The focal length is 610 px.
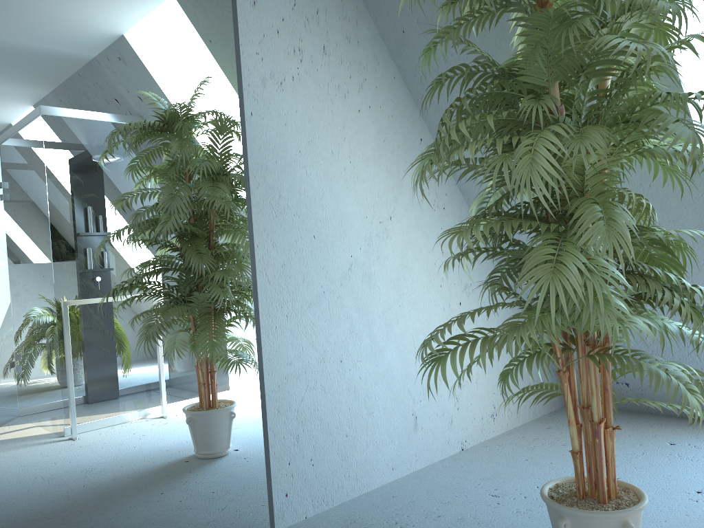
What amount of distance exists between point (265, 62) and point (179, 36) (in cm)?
34

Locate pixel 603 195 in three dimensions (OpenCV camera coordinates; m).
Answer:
(0.68, -0.18, 1.64)

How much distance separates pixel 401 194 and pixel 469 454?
1291 millimetres

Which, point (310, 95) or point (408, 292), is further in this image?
point (408, 292)

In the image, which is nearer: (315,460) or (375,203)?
(315,460)

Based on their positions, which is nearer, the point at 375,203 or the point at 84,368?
the point at 84,368

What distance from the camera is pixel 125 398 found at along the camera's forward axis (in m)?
1.89

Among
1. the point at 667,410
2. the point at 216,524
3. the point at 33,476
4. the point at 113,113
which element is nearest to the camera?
the point at 33,476

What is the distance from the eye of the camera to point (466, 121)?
1.54 metres

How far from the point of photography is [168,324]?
6.58ft

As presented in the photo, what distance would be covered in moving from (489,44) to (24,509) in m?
2.30

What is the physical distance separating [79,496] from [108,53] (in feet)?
4.43

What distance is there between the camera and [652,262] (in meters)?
1.79

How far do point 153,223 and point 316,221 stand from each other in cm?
68

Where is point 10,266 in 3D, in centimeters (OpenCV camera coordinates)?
(-95, 1, 169)

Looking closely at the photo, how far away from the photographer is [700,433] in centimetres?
301

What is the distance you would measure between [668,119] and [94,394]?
5.60ft

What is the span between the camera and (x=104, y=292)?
1.87m

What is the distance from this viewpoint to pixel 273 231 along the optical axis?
230 centimetres

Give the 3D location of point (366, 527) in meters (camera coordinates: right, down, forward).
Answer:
(0.05, 0.96, 2.21)

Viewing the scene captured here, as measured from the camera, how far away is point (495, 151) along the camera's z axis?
1523 millimetres

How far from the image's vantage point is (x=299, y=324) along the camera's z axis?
2359 millimetres

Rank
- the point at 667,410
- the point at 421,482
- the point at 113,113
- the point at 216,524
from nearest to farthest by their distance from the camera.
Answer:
the point at 113,113 < the point at 216,524 < the point at 421,482 < the point at 667,410
